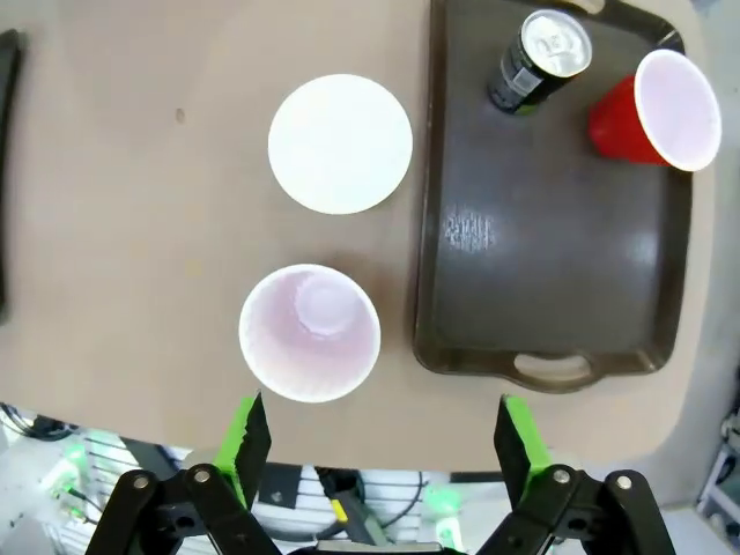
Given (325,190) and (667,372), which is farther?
(667,372)

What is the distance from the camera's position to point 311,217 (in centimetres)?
37.1

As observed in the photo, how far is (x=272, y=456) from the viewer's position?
0.415m

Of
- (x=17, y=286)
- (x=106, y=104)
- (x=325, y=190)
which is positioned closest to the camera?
(x=325, y=190)

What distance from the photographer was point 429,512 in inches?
22.90

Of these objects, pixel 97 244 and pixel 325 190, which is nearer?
pixel 325 190

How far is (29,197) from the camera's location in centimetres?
36.3

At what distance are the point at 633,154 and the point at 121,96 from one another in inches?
19.37

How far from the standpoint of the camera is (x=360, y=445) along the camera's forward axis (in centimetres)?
41.2

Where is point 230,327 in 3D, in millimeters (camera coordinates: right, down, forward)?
(-141, 40, 390)

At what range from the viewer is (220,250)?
376mm

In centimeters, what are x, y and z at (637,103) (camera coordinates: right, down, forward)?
(19.0, -13.3, 24.3)

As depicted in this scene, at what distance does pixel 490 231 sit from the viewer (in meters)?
0.370

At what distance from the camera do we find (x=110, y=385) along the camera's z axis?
15.86 inches

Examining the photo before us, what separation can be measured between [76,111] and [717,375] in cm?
219.3

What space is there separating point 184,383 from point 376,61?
37.0 cm

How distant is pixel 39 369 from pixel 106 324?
0.146 metres
